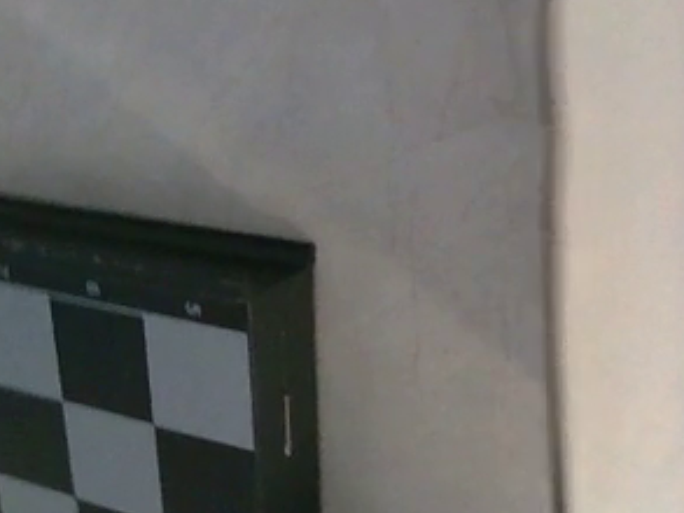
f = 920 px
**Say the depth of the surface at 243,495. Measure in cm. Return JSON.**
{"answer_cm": 30.4}

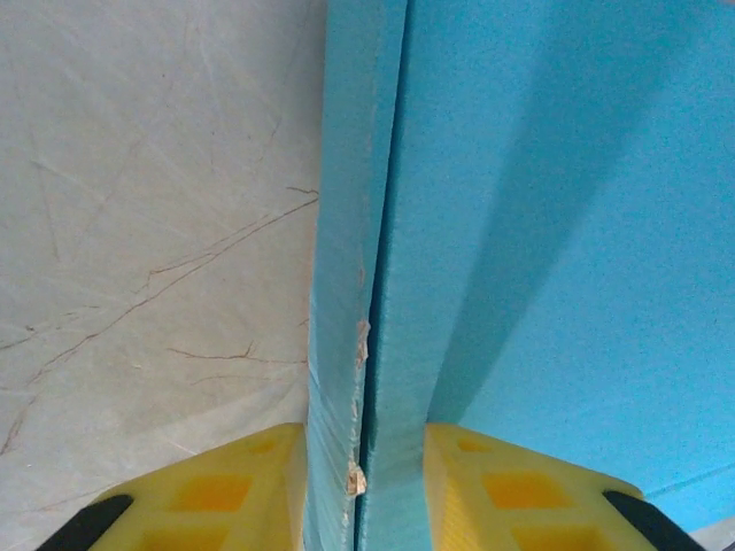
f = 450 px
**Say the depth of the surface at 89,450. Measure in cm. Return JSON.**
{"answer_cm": 9.4}

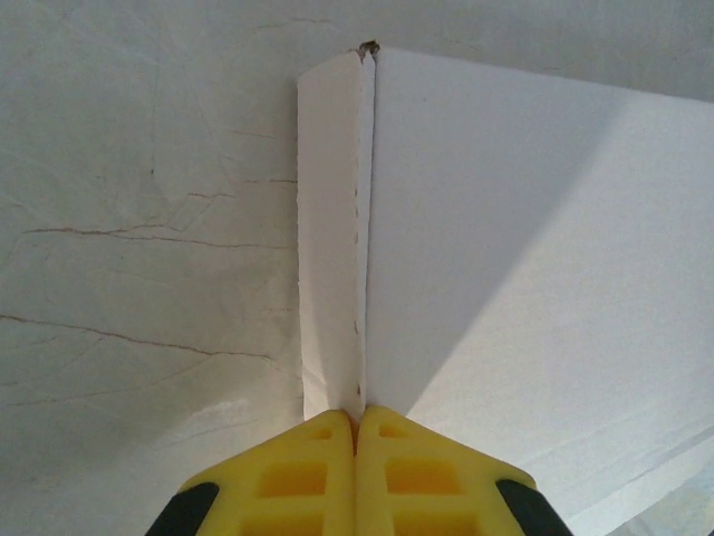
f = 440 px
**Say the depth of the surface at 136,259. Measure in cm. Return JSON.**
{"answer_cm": 8.6}

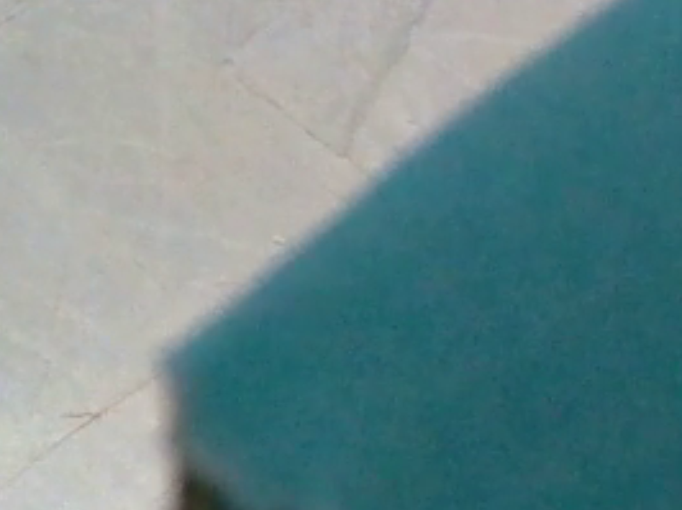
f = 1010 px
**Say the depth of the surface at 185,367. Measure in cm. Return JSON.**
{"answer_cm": 25.9}

